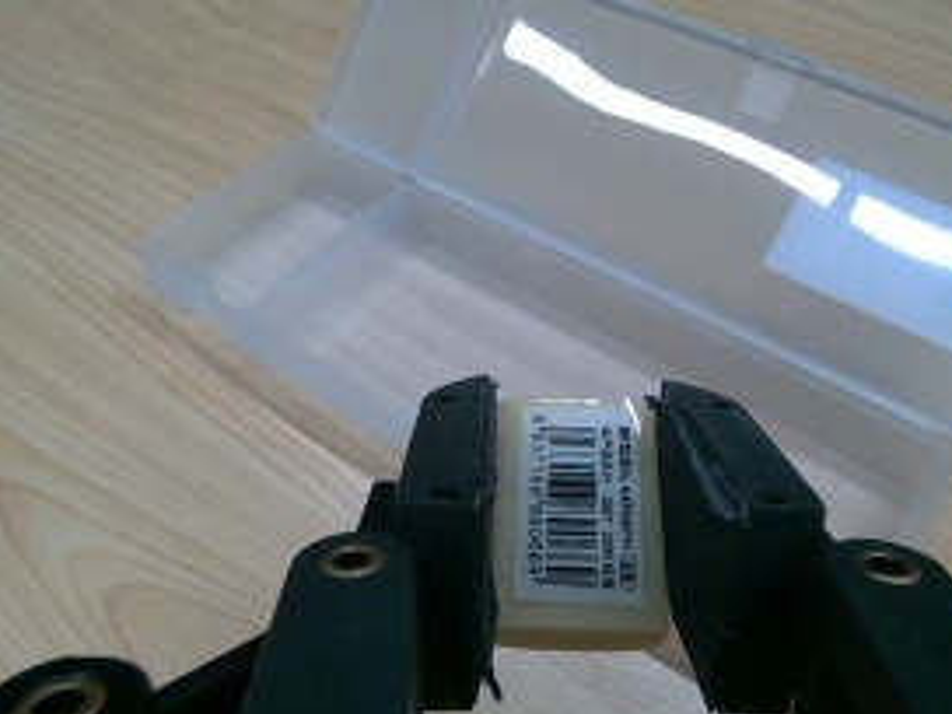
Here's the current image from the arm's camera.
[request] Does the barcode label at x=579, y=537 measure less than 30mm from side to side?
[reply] Yes
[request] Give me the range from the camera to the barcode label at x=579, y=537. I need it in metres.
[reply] Approximately 0.094m
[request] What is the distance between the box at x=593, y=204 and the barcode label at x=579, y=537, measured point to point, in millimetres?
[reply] Approximately 150mm
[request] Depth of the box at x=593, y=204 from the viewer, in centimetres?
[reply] Approximately 22.1cm
